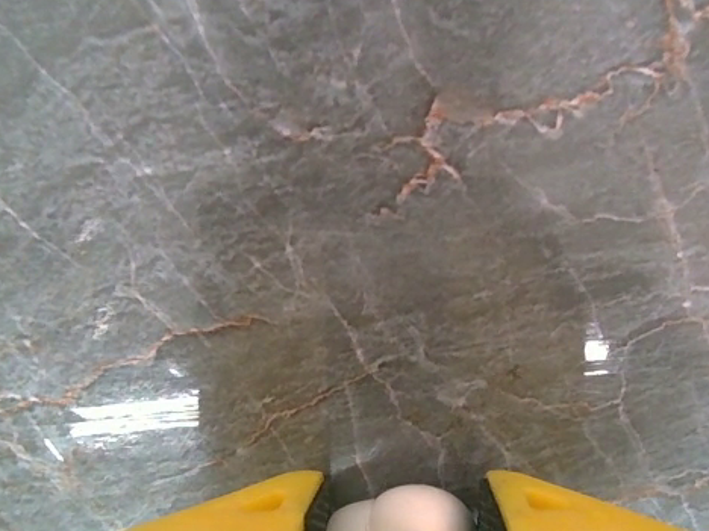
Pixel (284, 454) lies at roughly 0.09 metres from the camera.
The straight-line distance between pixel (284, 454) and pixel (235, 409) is 0.01 metres.
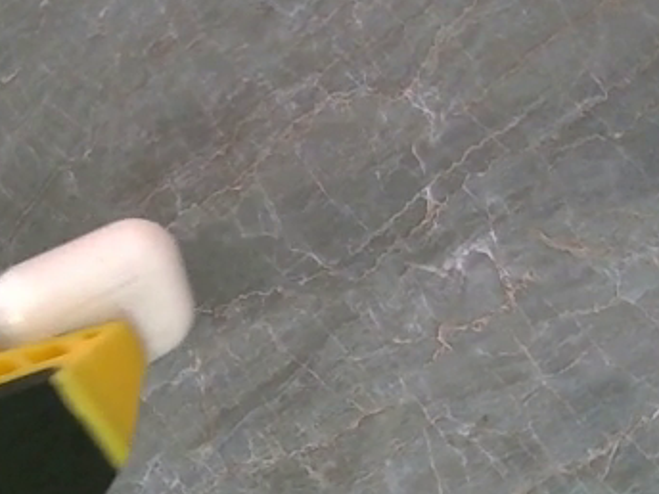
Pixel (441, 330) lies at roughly 0.29 metres from the camera.
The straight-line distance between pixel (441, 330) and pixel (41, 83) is 0.24 metres.
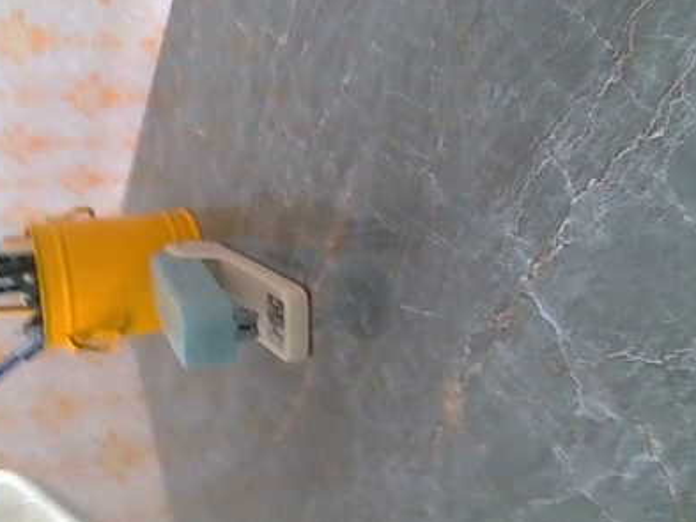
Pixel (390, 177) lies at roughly 0.28 metres from the camera.
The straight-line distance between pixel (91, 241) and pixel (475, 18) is 0.32 metres.
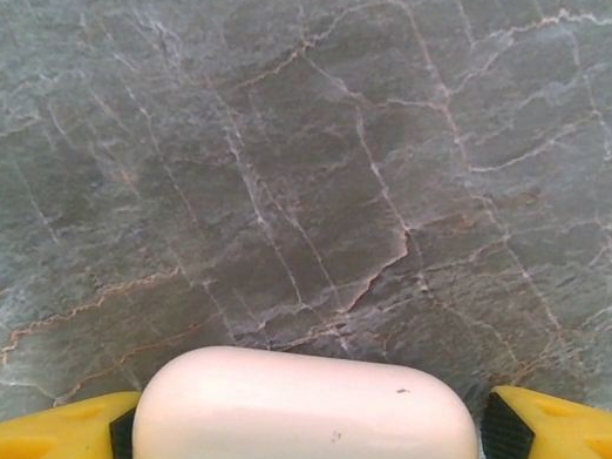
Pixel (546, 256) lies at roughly 0.08 metres from the camera.
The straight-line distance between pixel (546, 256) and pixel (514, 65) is 0.03 metres.
